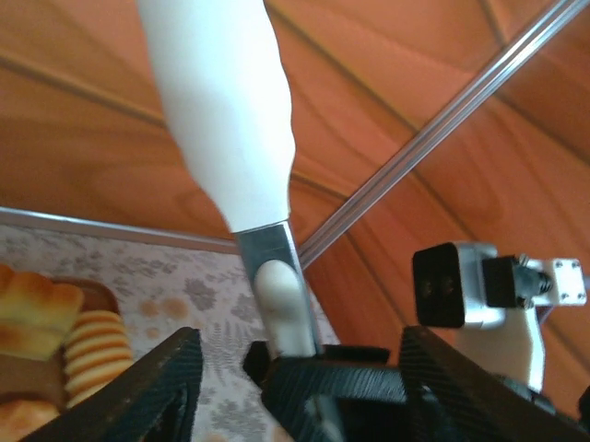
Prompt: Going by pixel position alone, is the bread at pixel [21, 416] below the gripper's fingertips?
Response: yes

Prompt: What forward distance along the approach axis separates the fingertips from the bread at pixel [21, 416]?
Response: 12.2 cm

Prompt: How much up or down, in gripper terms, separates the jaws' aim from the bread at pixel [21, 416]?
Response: 20.9 cm down

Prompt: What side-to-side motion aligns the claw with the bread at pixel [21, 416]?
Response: 23.3 cm left

